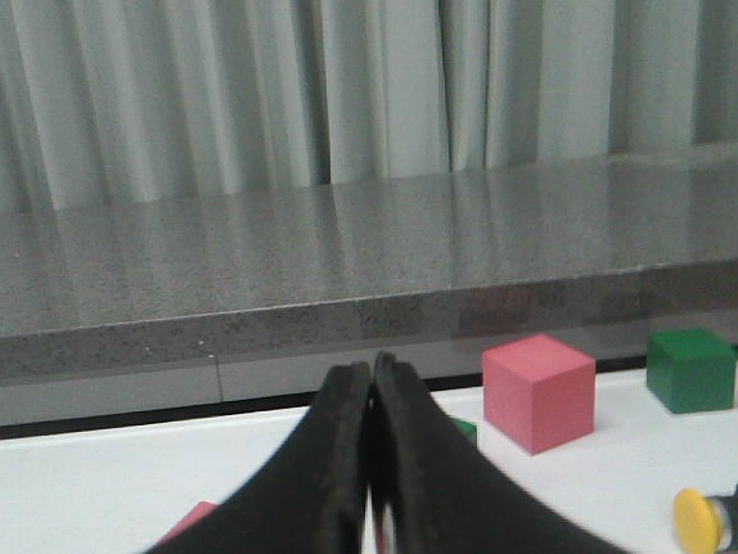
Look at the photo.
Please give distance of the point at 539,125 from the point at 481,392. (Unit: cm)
78.2 centimeters
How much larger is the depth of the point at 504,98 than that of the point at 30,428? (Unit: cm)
57.1 centimeters
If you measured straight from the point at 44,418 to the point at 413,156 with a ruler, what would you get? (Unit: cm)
78.1 centimeters
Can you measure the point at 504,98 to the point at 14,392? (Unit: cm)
90.5 centimeters
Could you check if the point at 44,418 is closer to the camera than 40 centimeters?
Nope
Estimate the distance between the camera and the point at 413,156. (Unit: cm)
115.7 centimeters
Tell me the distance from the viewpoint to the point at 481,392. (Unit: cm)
56.9 centimeters
